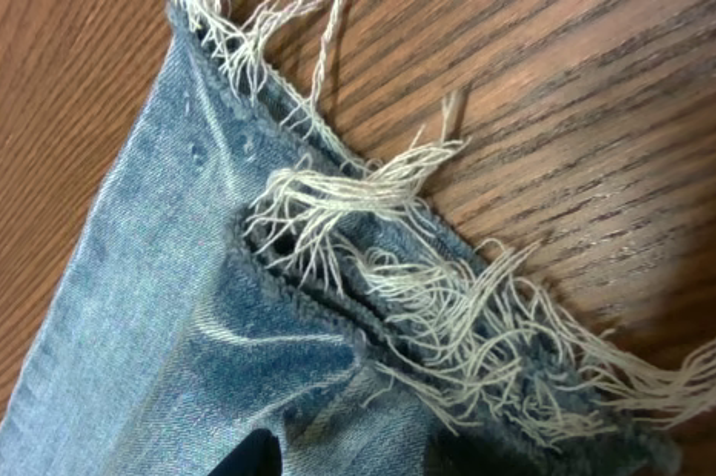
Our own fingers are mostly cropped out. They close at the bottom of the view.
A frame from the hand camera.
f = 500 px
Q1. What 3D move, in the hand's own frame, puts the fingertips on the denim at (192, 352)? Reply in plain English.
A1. Estimate: 3.8 cm to the left, 0.4 cm up and 3.0 cm forward.

